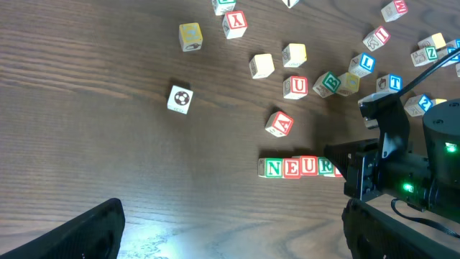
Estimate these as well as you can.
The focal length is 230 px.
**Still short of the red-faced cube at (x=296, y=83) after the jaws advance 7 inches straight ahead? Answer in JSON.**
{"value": true}

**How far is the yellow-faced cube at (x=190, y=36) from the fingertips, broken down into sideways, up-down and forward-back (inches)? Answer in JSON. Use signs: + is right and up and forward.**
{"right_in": -2.5, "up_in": 1.7, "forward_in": 12.3}

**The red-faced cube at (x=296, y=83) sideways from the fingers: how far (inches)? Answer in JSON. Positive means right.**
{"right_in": 4.2}

